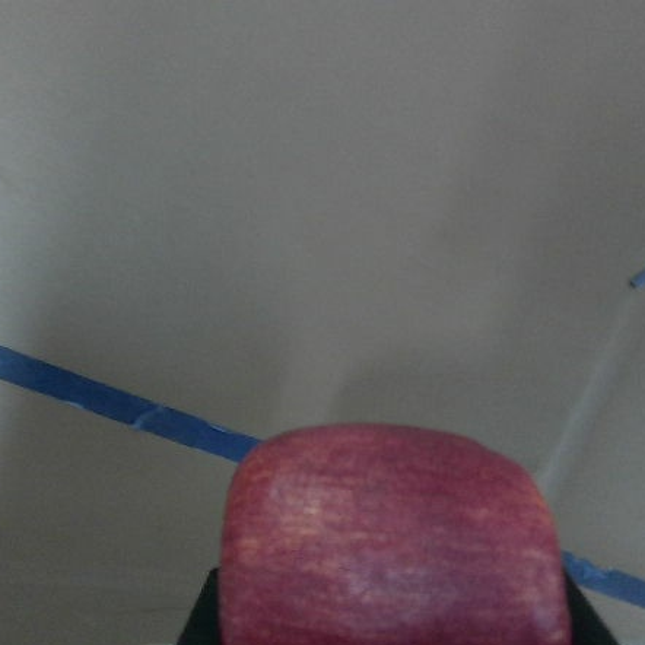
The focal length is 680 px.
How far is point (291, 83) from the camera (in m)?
0.206
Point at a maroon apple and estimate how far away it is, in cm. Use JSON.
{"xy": [390, 565], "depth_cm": 13.2}
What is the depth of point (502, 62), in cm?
21.2
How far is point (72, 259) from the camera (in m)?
0.208
